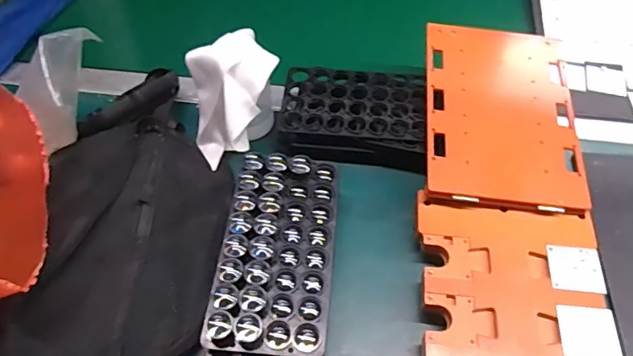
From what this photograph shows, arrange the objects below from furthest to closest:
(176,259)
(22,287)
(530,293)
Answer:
(176,259) → (530,293) → (22,287)

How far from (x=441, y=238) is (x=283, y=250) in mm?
155

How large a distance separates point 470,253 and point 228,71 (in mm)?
299

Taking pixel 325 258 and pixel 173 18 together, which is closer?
pixel 325 258

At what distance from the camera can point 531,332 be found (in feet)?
1.362

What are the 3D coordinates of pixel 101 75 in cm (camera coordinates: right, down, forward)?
(-27.5, -13.1, 62.7)

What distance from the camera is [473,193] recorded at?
47.3 centimetres

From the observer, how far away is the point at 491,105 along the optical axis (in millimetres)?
530

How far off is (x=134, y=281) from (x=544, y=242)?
1.299 feet

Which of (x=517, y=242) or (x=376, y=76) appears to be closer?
(x=517, y=242)

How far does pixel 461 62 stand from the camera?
556mm

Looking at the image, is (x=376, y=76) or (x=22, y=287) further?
(x=376, y=76)

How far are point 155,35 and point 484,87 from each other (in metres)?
0.739

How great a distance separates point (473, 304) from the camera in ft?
1.409

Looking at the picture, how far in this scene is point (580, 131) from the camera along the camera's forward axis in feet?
1.908

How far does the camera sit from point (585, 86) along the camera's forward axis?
2.011 ft

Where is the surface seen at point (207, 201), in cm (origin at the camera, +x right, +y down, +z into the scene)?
(-11.6, 2.6, 51.9)

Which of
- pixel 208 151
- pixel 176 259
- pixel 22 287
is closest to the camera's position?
pixel 22 287

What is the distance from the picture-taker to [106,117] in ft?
1.837

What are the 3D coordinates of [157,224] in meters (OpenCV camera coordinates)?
(-0.163, 0.048, 0.499)

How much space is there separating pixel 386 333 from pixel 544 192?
20.8 cm

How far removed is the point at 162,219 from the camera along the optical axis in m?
0.502

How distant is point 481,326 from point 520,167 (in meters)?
0.170
